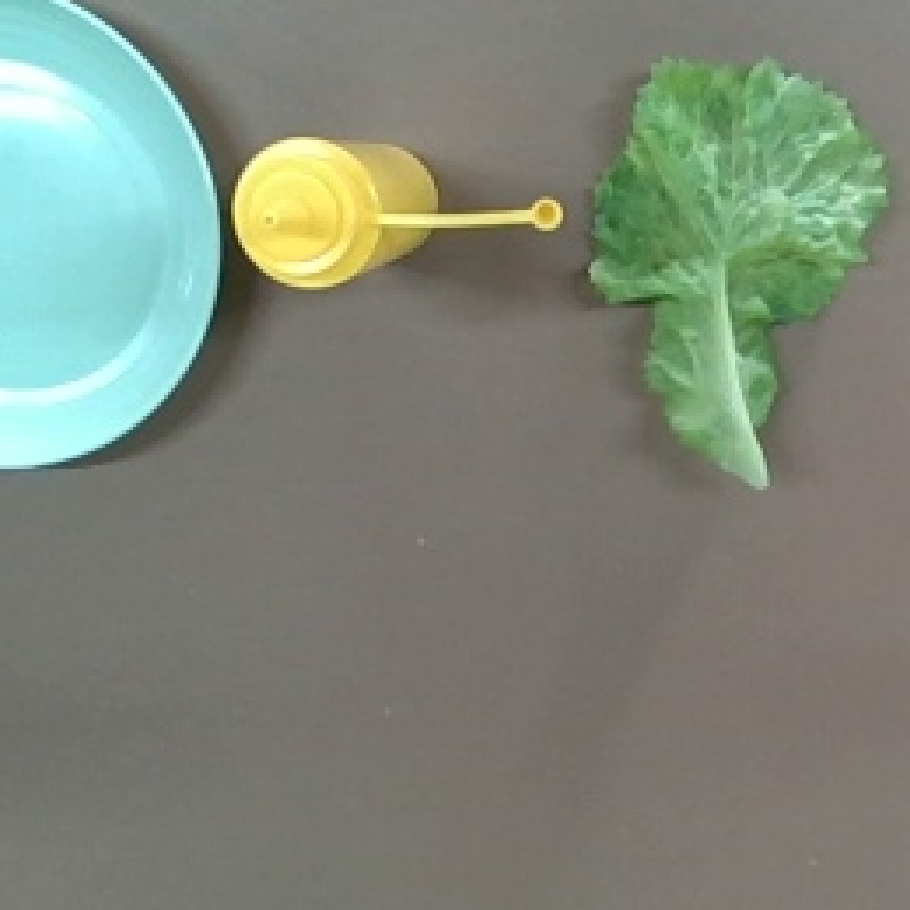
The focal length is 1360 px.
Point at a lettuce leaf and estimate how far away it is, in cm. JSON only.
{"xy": [743, 190], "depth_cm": 55.0}
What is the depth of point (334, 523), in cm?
60.1
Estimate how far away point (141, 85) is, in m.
0.54
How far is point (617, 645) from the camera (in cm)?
61.4
